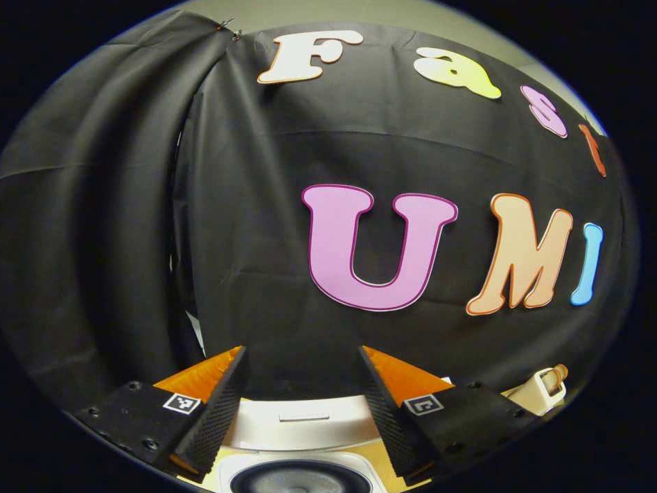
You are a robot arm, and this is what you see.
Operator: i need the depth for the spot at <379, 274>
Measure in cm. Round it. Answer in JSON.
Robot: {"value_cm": 42}
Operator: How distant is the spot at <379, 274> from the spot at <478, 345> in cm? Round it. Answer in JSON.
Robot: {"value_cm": 34}
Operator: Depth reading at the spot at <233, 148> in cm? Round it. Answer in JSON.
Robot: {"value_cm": 40}
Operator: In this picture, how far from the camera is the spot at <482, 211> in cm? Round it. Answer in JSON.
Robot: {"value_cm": 35}
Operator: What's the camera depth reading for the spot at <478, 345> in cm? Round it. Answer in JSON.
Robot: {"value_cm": 40}
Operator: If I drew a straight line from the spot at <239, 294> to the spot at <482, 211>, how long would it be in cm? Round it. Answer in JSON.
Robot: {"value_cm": 53}
